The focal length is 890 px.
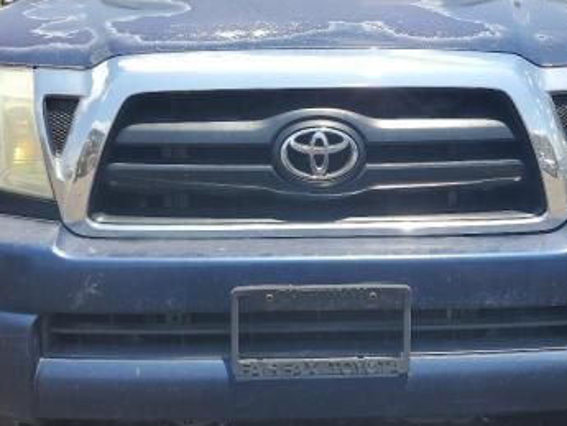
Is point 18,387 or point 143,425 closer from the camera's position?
point 18,387

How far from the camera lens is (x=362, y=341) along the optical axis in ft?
6.25

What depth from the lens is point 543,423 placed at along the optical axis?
2778mm

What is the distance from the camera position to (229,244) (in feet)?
6.12

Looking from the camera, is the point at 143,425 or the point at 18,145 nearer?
the point at 18,145

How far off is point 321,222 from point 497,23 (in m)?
0.67

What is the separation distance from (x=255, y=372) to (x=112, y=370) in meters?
0.30

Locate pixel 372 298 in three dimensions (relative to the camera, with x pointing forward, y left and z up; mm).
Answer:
(1829, -183, -175)

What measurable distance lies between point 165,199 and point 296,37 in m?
0.46

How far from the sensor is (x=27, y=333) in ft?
6.17

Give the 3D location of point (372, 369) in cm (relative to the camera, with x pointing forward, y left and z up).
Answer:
(187, -19, -33)

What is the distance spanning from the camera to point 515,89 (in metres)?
1.90

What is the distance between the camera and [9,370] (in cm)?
191

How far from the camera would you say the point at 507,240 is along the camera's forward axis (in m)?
1.88

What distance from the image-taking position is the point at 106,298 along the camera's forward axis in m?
1.83

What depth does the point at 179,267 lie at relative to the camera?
71.5 inches

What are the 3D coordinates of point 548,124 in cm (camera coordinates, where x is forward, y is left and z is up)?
(191, -57, 19)

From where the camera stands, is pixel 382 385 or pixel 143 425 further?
pixel 143 425

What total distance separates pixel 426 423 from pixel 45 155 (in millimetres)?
1610

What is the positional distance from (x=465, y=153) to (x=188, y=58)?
64 cm

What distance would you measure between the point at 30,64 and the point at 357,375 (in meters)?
0.98
